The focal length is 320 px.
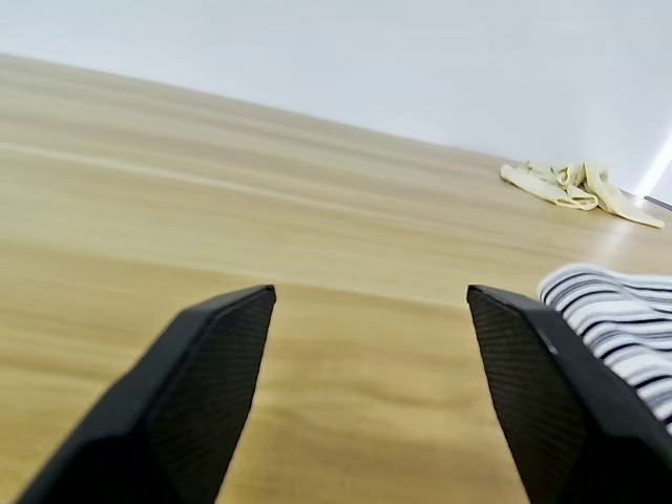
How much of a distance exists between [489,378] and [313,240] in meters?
0.183

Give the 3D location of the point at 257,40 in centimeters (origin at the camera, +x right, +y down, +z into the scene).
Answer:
(-12.6, -35.8, 49.7)

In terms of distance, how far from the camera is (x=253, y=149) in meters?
0.402

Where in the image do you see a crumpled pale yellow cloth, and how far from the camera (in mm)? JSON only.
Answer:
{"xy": [576, 185], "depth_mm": 527}

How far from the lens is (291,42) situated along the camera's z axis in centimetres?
50.0

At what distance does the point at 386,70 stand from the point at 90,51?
0.476m

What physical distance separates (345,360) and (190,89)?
1.877 ft

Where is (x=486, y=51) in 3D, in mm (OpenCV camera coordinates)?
(244, -360, 526)

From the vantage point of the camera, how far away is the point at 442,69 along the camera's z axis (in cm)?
53.6

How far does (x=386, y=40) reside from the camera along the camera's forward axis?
19.96 inches

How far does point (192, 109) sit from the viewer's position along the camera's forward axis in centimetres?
47.2

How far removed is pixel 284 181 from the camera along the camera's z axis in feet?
1.117

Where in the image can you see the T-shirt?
(621,314)

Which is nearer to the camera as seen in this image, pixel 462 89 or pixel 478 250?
pixel 478 250

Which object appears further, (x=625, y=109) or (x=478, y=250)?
(x=625, y=109)

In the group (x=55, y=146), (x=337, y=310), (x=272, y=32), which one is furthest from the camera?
(x=272, y=32)

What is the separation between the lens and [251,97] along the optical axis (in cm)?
54.7

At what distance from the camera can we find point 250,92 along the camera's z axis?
1.782ft

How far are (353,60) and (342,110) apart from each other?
0.076 meters
